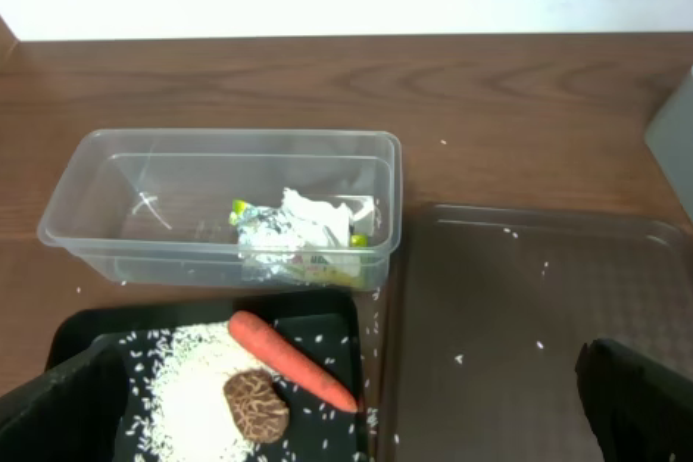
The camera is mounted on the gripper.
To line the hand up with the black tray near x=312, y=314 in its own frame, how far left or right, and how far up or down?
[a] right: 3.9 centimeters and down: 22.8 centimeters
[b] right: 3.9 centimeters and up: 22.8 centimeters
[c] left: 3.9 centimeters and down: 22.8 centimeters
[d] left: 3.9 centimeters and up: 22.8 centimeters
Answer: c
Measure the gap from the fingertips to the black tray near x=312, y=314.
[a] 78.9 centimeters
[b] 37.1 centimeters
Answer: b
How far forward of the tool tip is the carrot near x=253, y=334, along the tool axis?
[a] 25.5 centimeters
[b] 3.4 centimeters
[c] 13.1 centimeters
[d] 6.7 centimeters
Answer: a
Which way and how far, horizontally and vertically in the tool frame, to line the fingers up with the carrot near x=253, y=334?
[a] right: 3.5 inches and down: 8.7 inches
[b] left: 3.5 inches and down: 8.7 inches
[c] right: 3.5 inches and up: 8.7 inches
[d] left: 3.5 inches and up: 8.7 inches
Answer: b
